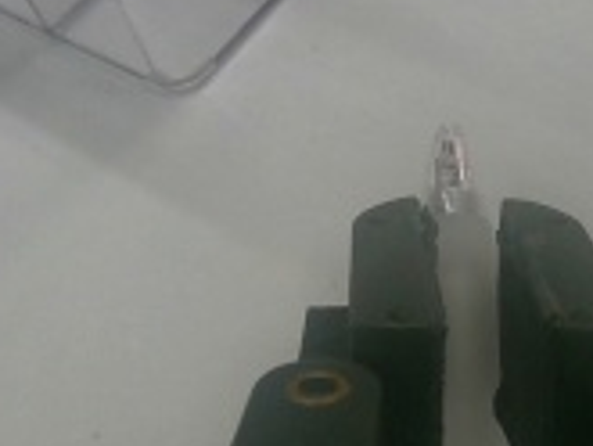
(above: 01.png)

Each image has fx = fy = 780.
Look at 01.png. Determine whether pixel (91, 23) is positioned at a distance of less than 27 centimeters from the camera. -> yes
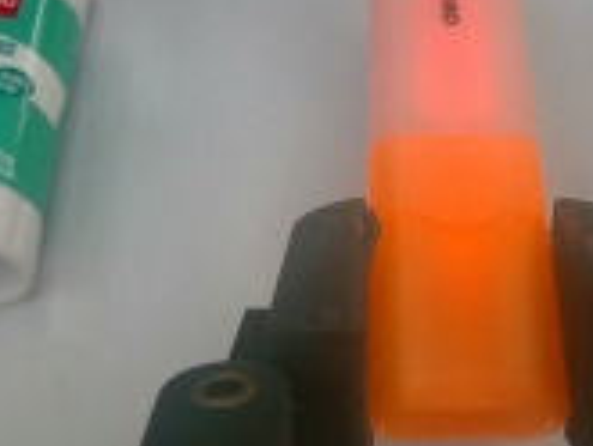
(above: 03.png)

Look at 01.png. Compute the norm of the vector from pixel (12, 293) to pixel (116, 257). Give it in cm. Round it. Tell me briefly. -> My estimate is 2 centimeters.
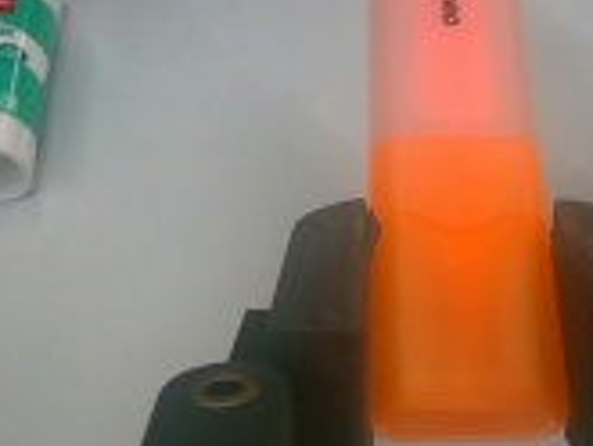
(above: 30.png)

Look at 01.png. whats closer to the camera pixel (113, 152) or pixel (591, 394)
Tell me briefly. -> Closer: pixel (591, 394)
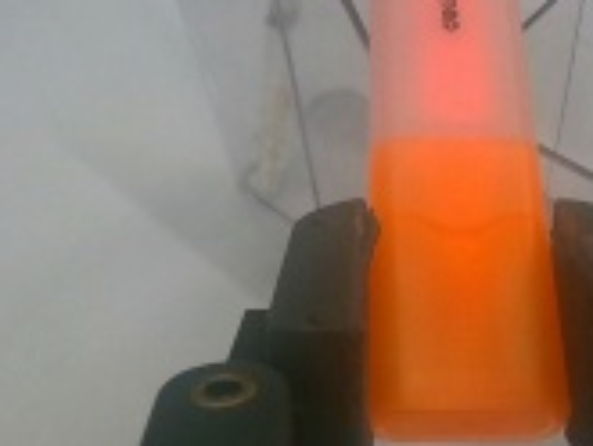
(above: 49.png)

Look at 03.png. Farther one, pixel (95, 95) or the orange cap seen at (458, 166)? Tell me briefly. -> That would be pixel (95, 95).
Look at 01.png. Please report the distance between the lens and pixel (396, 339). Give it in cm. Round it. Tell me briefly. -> Around 8 centimeters.
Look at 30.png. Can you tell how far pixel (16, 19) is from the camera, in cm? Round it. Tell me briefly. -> Pixel (16, 19) sits about 26 centimeters away.
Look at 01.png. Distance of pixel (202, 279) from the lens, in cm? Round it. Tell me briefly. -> Its depth is about 16 centimeters.
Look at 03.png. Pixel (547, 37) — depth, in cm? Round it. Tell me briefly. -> About 19 centimeters.
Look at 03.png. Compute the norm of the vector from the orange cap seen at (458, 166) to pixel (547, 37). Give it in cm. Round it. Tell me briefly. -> approx 11 centimeters
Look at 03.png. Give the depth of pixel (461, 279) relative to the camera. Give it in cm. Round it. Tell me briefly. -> 9 centimeters.
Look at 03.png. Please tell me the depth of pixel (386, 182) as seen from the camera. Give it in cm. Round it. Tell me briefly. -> 9 centimeters or so.
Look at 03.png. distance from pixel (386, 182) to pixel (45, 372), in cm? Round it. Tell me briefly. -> My estimate is 9 centimeters.
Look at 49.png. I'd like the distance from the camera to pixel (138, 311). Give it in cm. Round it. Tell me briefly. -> The depth is 23 centimeters.
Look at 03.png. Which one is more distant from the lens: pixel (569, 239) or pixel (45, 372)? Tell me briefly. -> That would be pixel (45, 372).
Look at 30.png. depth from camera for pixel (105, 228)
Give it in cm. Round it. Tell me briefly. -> That's 23 centimeters.
